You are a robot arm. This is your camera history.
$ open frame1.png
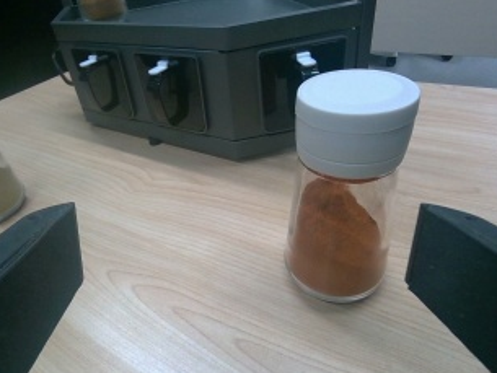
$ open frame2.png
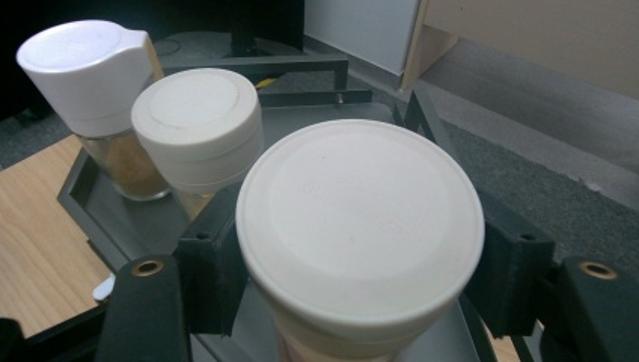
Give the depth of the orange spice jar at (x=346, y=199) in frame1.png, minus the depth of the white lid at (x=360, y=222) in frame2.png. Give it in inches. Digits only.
4.3
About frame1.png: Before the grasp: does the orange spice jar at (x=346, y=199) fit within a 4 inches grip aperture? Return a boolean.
true
